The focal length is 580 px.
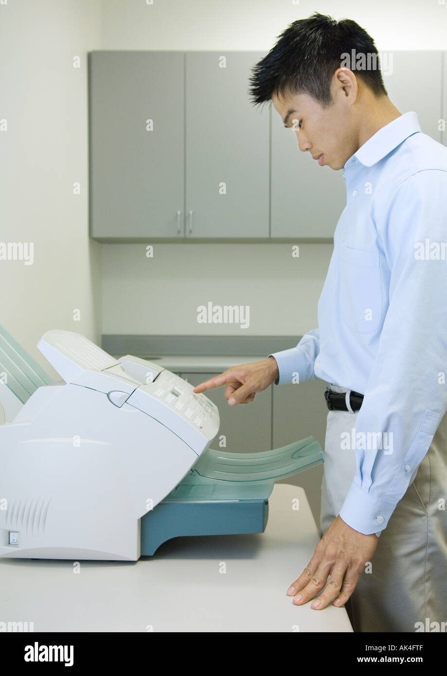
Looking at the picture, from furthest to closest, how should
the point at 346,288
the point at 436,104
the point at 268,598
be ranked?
the point at 436,104, the point at 346,288, the point at 268,598

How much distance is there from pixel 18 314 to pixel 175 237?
116 cm

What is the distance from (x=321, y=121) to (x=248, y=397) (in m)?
0.55

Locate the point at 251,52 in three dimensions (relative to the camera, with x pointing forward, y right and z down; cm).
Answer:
(272, 13, -135)

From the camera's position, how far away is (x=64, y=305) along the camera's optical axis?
2346 millimetres

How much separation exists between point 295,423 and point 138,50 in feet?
6.29

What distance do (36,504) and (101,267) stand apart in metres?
2.29

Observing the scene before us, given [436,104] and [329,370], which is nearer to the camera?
[329,370]

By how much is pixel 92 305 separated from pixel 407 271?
2240 millimetres

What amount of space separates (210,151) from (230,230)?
39 centimetres

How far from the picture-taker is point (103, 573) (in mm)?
920

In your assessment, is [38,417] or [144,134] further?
[144,134]

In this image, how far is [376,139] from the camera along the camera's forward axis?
3.20ft

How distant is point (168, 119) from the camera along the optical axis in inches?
109

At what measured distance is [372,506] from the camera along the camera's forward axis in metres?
0.85

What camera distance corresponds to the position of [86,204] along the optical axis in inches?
108

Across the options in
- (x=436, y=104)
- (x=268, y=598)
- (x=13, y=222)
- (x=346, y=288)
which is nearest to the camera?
(x=268, y=598)

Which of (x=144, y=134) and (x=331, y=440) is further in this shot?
(x=144, y=134)

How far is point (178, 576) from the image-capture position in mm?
916

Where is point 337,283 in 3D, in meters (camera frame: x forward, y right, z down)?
(1.04, 0.21, -0.10)

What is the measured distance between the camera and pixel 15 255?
181 cm

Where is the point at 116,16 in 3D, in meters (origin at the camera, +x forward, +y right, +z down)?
(3.00, -0.55, -1.67)

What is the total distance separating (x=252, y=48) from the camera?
2.99 m
